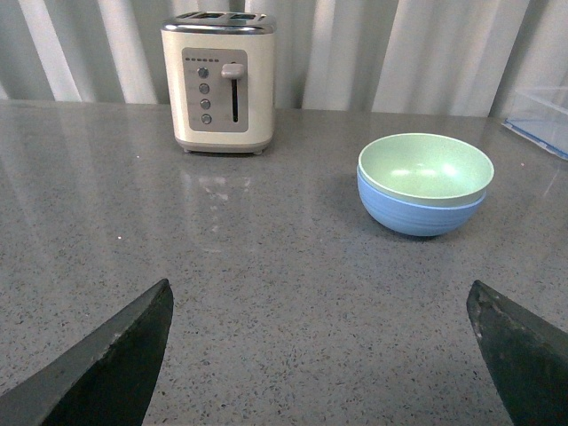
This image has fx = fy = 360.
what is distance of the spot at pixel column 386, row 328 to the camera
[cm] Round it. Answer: 28 cm.
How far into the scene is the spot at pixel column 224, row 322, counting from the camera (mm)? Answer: 278 mm.
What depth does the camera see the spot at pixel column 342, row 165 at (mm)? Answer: 533 mm.
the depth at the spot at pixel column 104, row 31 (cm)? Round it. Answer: 71 cm.
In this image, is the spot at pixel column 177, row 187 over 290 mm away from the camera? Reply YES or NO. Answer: YES.
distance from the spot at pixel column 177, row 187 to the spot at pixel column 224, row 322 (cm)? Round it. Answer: 24 cm.
